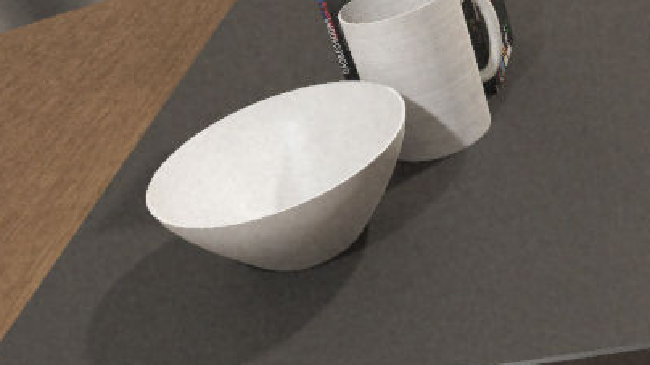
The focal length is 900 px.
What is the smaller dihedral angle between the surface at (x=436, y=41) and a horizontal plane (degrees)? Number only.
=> 90
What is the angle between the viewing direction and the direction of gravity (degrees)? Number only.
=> 64
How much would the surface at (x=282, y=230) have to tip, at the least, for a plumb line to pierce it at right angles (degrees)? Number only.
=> 62
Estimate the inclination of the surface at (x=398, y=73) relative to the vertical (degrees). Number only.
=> 1
